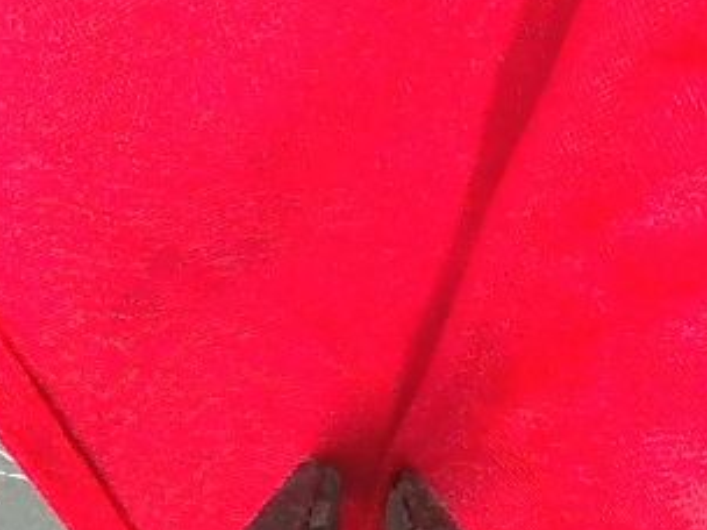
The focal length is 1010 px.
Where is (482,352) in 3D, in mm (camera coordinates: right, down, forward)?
(17, 12, 133)

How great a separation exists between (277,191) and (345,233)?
0.39 inches

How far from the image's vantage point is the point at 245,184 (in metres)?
0.128

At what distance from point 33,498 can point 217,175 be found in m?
0.067

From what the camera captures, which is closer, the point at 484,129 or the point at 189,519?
the point at 484,129

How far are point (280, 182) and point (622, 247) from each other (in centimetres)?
4.3

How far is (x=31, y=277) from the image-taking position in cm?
13.8

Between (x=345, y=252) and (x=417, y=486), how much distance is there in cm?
3.2

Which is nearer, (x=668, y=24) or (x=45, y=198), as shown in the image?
(x=668, y=24)

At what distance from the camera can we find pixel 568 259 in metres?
0.125

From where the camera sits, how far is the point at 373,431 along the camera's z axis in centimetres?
14.2

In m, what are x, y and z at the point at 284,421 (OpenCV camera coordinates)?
(-0.010, 0.023, 0.143)

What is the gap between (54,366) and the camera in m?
0.143

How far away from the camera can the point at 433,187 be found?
126mm

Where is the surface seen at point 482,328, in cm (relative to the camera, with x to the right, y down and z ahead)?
(1.7, 0.9, 13.2)

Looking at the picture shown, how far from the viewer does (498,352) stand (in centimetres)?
13.3

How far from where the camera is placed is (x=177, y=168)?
128 millimetres

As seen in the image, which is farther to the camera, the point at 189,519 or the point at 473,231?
the point at 189,519

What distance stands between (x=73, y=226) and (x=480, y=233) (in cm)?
5.3

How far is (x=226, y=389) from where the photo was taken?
0.465ft

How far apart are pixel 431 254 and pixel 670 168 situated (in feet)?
0.102
